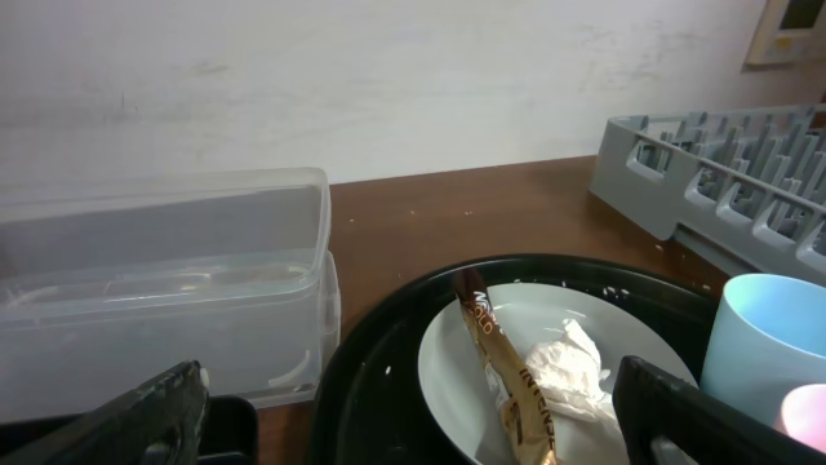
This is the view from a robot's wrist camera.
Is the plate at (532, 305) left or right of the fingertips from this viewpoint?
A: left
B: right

B

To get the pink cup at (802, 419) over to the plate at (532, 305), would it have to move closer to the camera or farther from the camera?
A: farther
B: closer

A

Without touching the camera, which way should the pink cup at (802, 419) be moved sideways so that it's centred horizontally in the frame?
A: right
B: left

B

